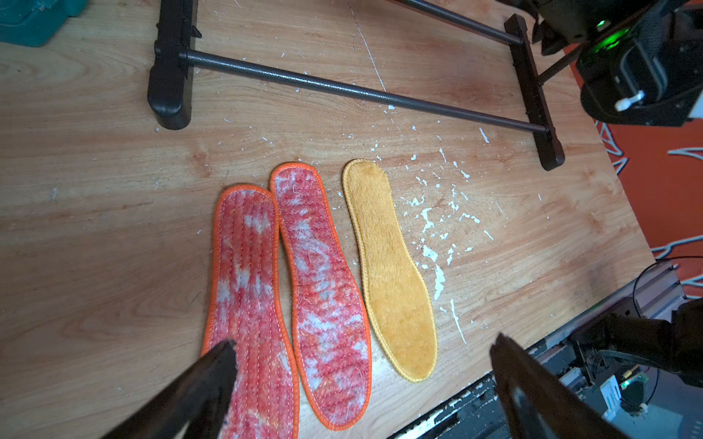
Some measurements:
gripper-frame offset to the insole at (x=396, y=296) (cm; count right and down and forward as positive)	[4.6, 11.4, 14.3]
